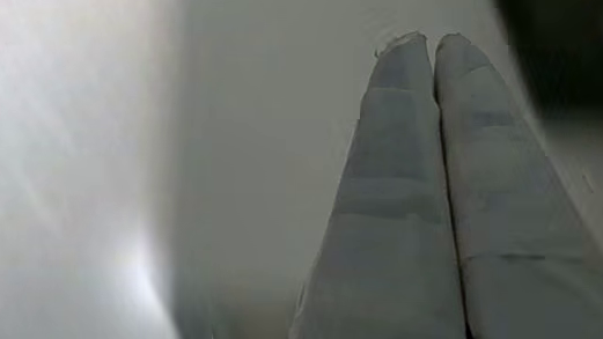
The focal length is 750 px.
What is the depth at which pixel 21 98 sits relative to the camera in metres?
1.76

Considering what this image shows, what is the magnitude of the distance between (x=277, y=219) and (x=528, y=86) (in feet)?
0.84

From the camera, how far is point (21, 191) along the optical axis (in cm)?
161.3

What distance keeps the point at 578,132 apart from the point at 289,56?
26.6 centimetres

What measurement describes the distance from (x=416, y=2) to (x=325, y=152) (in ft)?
0.67

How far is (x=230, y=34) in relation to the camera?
0.71 metres

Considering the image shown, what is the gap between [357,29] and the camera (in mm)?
705

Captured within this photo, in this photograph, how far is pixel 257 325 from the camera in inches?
21.35

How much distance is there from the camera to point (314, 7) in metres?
0.72

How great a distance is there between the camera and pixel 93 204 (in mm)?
1594

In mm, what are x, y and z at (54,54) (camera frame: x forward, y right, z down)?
(1848, -592, -282)

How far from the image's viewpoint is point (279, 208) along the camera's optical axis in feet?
1.95

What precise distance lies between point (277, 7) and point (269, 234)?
9.93 inches

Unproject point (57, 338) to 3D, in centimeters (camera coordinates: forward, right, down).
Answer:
(142.4, -43.6, 30.1)

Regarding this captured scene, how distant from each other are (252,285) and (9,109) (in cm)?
135.9

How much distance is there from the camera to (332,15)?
71.8 centimetres

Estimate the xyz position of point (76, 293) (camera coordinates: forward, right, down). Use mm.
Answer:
(1475, -418, 228)
